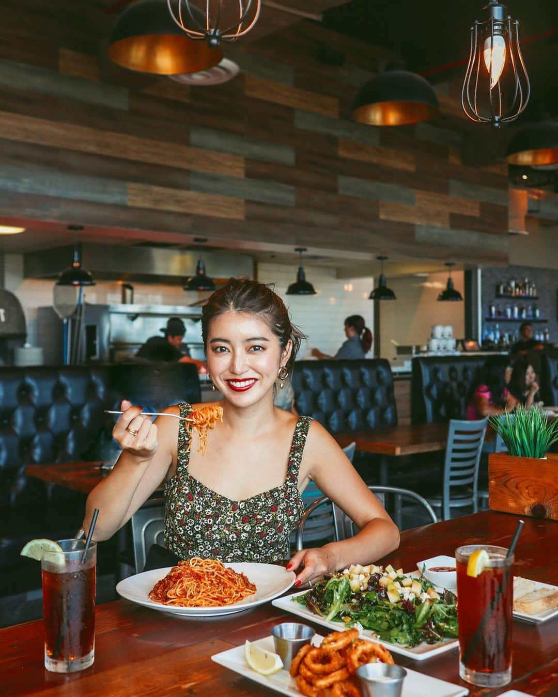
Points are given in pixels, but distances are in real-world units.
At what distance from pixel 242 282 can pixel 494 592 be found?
1.18 metres

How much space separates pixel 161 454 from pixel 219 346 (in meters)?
0.32

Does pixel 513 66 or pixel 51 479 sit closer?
pixel 513 66

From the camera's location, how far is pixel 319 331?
1183cm

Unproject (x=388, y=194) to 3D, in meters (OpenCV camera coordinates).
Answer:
(1.10, -1.55, 7.46)

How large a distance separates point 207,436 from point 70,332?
739cm

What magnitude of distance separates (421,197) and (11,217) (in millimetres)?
4404

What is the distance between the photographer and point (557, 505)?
2.03 metres

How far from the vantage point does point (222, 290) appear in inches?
77.4

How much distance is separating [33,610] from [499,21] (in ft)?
9.47

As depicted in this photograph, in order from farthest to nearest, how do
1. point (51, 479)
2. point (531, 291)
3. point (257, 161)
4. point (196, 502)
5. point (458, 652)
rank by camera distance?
point (531, 291), point (257, 161), point (51, 479), point (196, 502), point (458, 652)

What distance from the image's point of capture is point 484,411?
202 inches

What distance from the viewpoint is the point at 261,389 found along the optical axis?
6.21ft

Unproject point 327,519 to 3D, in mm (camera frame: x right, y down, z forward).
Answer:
(209, 730, 3178)

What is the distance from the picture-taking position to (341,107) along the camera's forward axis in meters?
7.02

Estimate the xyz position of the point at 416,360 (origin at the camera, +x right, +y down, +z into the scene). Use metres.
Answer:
(1.14, 0.10, 6.18)

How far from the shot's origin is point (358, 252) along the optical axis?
287 inches

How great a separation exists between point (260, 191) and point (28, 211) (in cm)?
206

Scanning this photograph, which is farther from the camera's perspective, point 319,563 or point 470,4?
point 470,4

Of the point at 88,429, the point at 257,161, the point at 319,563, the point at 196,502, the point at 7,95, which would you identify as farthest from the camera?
the point at 257,161

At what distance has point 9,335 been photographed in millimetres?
8328

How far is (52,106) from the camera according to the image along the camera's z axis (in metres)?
5.14

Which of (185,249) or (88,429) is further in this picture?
(185,249)
